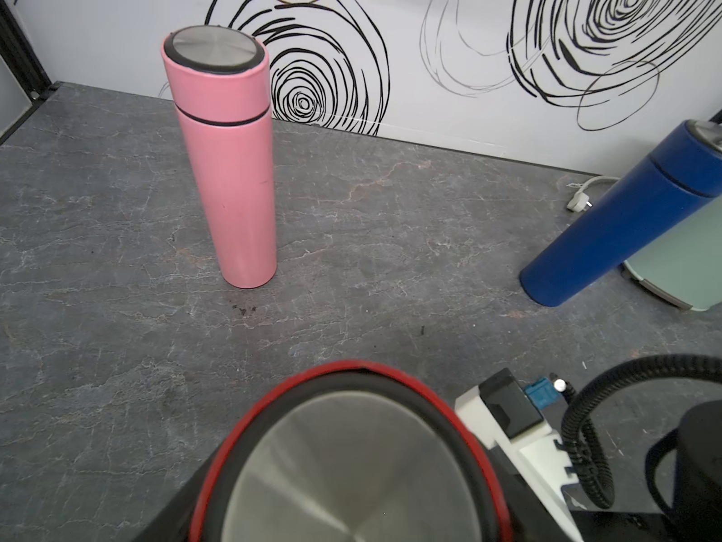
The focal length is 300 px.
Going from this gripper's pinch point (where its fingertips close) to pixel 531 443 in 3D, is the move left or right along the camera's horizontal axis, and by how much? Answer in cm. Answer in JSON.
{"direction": "right", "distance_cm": 11.2}

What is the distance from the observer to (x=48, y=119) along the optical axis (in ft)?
1.373

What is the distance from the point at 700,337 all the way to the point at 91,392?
0.759 metres

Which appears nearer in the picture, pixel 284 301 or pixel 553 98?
pixel 284 301

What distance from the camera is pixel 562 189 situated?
0.593 meters

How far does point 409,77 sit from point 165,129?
15.95 inches

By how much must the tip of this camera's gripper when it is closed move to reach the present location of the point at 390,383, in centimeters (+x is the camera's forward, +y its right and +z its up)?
(-2.2, 1.1, 2.6)

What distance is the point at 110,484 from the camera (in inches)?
9.07

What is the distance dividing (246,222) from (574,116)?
640 millimetres

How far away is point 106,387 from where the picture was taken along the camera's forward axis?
26.4 centimetres

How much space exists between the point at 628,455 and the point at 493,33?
0.557 m

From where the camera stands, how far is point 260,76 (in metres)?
0.188

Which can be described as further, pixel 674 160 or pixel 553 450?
pixel 674 160

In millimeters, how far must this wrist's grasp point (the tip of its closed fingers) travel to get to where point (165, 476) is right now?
240

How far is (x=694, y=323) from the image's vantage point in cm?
47.2

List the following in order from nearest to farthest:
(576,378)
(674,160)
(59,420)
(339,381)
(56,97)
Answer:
(339,381)
(59,420)
(674,160)
(576,378)
(56,97)

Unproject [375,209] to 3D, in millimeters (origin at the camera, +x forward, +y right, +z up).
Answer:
(461, 21, 86)

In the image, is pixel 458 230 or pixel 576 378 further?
pixel 458 230

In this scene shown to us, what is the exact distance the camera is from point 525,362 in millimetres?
374

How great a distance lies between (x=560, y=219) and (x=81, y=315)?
0.686 metres

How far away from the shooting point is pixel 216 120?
19.0 cm

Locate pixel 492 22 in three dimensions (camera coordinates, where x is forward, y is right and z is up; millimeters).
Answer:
(470, 197, 352)

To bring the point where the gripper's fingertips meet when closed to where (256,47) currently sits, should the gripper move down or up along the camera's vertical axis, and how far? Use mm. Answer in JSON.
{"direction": "up", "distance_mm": 189}

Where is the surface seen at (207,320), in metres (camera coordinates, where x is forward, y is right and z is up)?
(0.317, -0.165, -0.050)

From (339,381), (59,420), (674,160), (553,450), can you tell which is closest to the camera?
(339,381)

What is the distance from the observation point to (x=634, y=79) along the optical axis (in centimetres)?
54.1

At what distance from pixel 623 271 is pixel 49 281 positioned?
0.759 m
